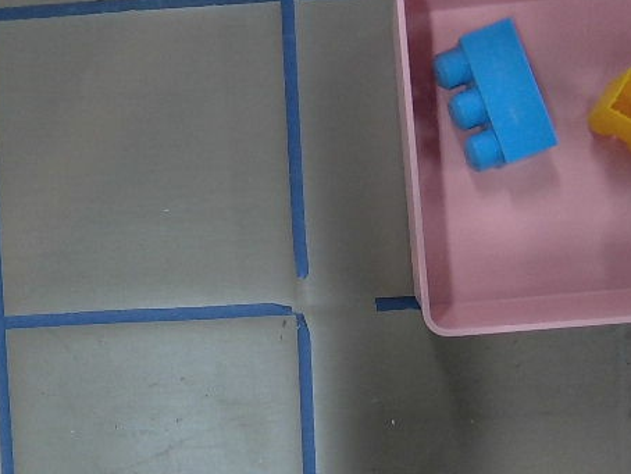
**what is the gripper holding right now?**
nothing that i can see

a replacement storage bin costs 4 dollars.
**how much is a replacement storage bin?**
a replacement storage bin costs 4 dollars.

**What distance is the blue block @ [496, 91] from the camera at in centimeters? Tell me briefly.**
The depth is 46.0 cm.

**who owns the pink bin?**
can't tell from the photo

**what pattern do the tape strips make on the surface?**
a grid of straight lines

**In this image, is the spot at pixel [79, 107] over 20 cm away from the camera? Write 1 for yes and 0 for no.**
1

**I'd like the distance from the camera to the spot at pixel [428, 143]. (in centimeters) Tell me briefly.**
The camera is 49.5 cm from the spot at pixel [428, 143].

